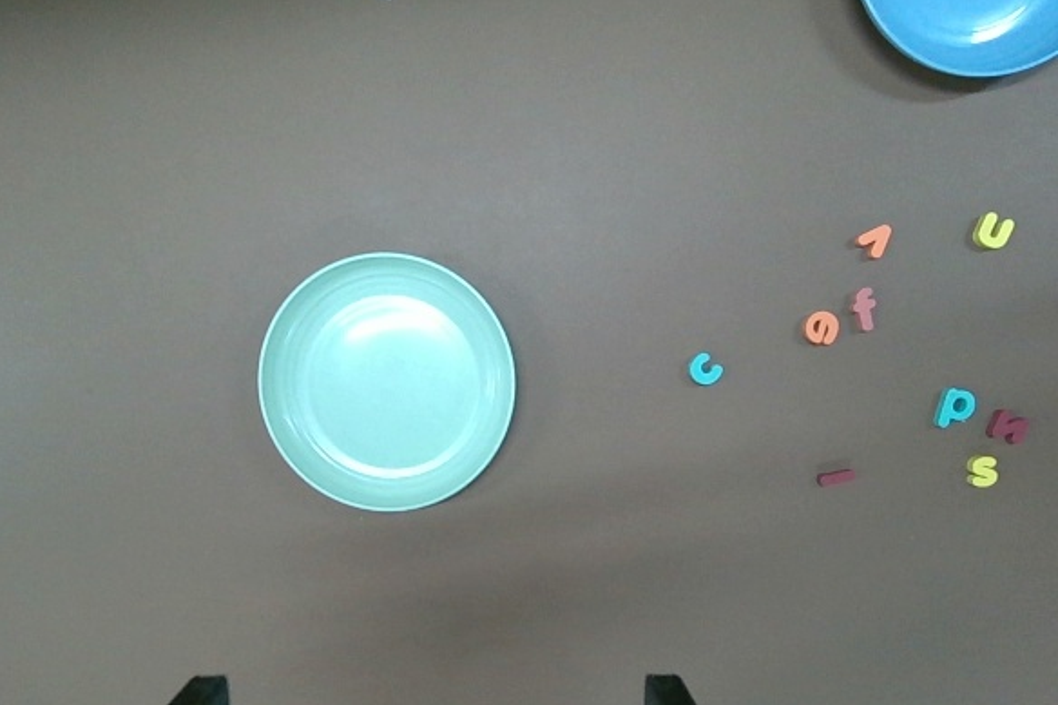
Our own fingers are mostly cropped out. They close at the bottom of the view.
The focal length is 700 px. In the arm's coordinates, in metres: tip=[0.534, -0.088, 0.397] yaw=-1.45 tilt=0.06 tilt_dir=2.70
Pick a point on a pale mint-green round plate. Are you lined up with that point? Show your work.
Pale mint-green round plate: pixel (388, 363)
Where the gripper would land: (488, 434)
Offset right in the picture: about -0.078 m
Offset up in the picture: about 0.056 m
Picture right, in the arm's axes = (cos(yaw), sin(yaw)) = (cos(-1.45), sin(-1.45)) = (0.121, -0.993)
Picture up, in the arm's axes = (-sin(yaw), cos(yaw)) = (0.993, 0.121)
Move = offset right * picture right + offset up * picture up = -0.078 * (0.121, -0.993) + 0.056 * (0.993, 0.121) = (0.046, 0.084) m
Target = tip + move = (0.534, -0.088) + (0.046, 0.084) = (0.580, -0.004) m
Distance to move = sqrt(0.046^2 + 0.084^2) = 0.096 m
Lined up (within 0.02 m)? 0.096 >= 0.02, so no
